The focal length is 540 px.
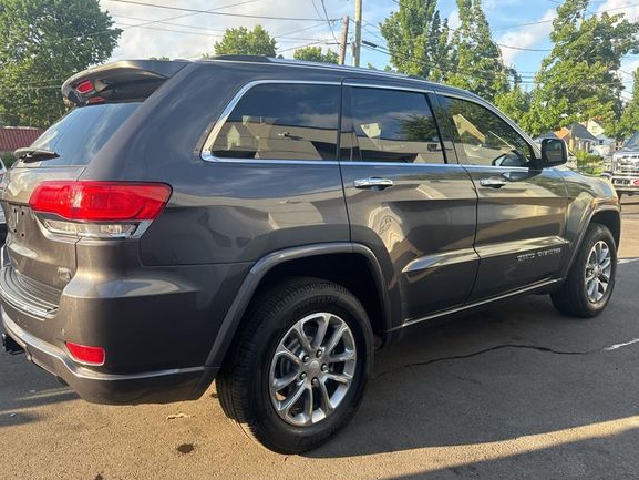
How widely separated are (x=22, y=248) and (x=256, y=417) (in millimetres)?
1432

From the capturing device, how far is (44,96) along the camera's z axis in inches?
1752

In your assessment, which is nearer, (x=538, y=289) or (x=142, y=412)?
(x=142, y=412)

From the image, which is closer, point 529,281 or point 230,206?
point 230,206

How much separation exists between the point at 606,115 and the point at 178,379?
126 ft

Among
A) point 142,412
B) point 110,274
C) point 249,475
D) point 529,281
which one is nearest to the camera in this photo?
point 110,274

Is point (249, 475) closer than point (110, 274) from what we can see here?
No

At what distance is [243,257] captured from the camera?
2.39 metres

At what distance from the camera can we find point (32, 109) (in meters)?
44.4

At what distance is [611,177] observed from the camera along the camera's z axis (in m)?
15.2

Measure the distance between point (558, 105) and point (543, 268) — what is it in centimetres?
3198

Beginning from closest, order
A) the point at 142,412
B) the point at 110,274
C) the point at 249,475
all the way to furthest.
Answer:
1. the point at 110,274
2. the point at 249,475
3. the point at 142,412

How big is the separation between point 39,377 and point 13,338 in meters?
1.05

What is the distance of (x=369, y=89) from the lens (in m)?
3.18

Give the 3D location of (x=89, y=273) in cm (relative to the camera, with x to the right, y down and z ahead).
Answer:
(-93, 13, 216)

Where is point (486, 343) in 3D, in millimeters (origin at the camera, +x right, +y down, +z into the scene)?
(1328, 818, 4296)

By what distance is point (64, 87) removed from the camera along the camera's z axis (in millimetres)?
3144

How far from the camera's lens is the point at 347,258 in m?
2.90

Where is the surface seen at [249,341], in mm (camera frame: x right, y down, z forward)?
(-321, 468, 2466)

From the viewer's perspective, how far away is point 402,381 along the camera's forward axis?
3.59 m

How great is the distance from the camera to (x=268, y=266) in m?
2.45

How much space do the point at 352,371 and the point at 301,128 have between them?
1.33 m

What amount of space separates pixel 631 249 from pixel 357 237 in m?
7.38
